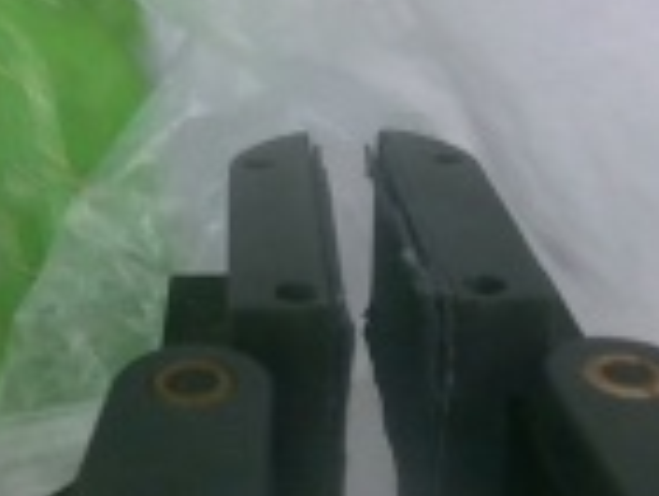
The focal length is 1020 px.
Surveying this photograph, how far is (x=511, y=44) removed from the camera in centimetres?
14.2

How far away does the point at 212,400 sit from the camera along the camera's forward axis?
70mm

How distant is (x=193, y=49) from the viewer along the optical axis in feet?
0.474

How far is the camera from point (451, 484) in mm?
82

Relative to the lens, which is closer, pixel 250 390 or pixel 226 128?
pixel 250 390

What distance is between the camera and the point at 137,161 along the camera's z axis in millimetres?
136

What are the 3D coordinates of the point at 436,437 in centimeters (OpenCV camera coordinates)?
(0.8, 1.5, 8.2)

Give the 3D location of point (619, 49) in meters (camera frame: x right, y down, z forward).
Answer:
(0.039, -0.027, 0.140)

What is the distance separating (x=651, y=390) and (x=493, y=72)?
7.7cm

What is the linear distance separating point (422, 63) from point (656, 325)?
47mm

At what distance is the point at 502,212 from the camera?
9.0 cm

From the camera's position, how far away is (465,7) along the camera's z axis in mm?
145

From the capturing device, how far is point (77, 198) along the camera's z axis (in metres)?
0.132

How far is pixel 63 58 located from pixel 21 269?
0.032 metres

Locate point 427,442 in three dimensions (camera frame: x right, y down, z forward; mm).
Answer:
(8, 15, 84)

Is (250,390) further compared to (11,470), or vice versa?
(11,470)

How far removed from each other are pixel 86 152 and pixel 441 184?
5.9cm

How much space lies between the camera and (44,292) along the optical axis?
126 millimetres

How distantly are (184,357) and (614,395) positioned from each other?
0.030 meters

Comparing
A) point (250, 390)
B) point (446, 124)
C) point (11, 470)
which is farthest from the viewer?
point (446, 124)

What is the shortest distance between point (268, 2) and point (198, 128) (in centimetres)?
2.3

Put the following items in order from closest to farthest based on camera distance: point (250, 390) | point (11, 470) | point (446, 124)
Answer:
point (250, 390) < point (11, 470) < point (446, 124)
